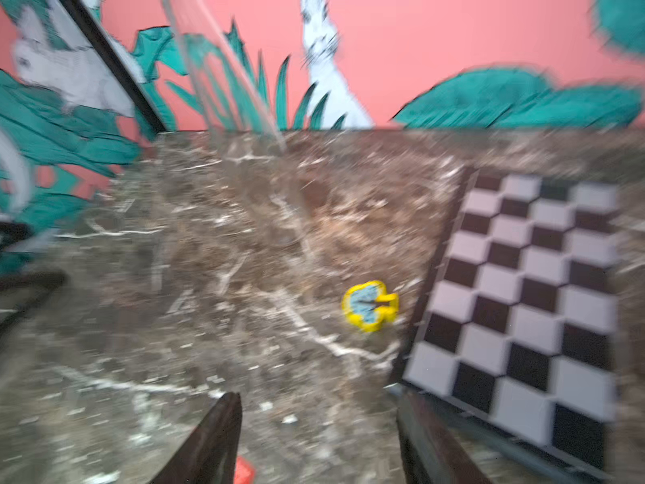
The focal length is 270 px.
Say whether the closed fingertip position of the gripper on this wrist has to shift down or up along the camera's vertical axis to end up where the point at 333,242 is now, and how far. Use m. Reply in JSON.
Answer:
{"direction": "up", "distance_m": 0.051}

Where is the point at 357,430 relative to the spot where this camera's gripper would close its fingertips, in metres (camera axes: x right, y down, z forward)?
(0.033, 0.104, 0.145)

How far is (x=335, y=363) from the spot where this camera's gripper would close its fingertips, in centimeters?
19.5

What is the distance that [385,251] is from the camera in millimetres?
342

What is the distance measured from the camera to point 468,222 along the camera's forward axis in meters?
0.304

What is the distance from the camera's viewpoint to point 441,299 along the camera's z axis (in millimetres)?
262

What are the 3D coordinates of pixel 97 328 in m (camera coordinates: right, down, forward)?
(-0.327, 0.117, 0.380)

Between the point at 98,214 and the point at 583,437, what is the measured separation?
779mm

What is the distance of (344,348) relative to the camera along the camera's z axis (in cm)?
28.4

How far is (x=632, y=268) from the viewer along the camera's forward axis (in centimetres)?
26.6

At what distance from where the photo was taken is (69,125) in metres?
0.601

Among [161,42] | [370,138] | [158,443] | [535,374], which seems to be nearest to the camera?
[535,374]

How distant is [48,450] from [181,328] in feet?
0.583

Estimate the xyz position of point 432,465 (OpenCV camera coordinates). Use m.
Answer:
(0.027, 0.051, 0.066)

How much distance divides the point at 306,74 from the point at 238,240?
330mm

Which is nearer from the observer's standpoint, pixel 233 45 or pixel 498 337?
pixel 498 337

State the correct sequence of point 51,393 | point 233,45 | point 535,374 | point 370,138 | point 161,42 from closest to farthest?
1. point 535,374
2. point 51,393
3. point 370,138
4. point 233,45
5. point 161,42

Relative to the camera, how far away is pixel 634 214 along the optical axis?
296 millimetres

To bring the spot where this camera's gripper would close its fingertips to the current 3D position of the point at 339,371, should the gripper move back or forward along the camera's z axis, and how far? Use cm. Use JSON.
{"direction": "forward", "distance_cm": 17.8}

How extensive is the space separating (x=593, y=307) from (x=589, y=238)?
0.228 ft

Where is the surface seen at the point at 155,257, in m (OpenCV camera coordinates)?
(-0.278, 0.025, 0.440)

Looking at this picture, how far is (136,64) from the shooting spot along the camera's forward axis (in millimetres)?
655

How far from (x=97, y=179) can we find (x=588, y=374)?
0.917 metres

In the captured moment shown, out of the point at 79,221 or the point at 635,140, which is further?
the point at 79,221

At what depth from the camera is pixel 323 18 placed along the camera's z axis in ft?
1.467

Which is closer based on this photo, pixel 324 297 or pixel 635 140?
pixel 324 297

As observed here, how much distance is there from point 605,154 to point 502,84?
164 millimetres
